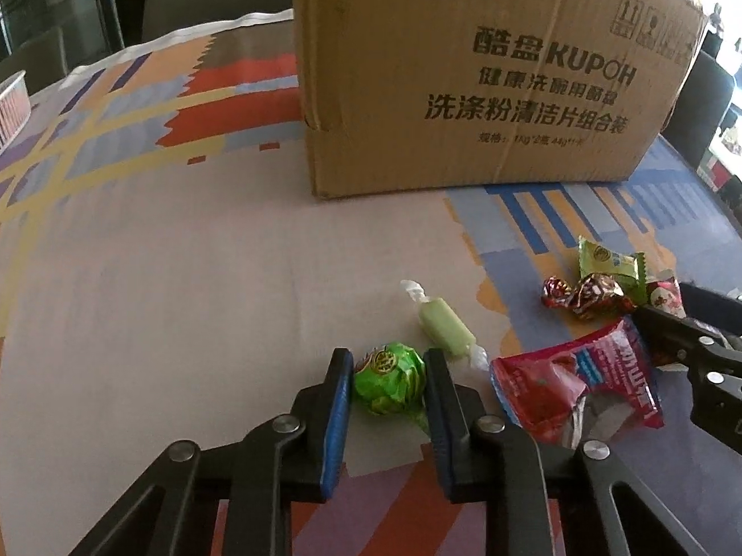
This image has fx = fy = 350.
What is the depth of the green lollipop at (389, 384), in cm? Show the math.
True size ≈ 2.4 cm
Edge pixels: (389, 344), (389, 415)
Apparent size = 415 - 344 = 71 px
Distance = focal length × true size / apparent size = 350 × 2.4 / 71 = 11.8 cm
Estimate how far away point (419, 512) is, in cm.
10.0
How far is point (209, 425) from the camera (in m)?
0.111
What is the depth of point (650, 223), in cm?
20.0
